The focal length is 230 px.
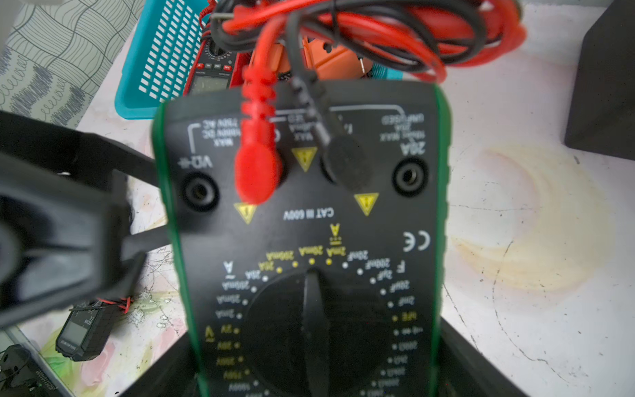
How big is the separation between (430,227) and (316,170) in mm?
35

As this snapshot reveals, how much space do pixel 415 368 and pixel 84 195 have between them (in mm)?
93

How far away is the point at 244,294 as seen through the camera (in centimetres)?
6.6

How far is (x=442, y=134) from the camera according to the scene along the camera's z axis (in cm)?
6.0

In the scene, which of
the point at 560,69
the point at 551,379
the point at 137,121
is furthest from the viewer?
the point at 137,121

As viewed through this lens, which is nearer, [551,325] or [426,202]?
[426,202]

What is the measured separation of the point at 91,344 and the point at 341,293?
0.398 metres

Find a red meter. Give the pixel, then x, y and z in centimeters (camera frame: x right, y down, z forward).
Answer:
[208,69], at (-15.9, -17.5, 33.1)

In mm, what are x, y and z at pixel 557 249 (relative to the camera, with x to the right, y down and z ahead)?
(242, 48, 233)

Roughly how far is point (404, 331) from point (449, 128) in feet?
0.183

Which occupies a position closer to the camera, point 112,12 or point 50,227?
point 50,227

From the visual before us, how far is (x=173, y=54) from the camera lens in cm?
34.6

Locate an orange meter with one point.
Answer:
(333, 54)

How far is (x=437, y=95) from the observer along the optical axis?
0.060m

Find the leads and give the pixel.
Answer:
[400,33]

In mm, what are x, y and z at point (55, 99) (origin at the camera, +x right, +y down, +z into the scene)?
(-538, -189, 466)

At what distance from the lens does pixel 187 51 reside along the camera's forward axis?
364 mm

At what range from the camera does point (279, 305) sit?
6.6 cm

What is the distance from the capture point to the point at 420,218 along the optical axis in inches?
2.49

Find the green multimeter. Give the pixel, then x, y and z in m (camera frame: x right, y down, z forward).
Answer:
(304, 214), at (-0.003, 0.004, 0.062)

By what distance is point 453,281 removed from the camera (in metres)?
0.250
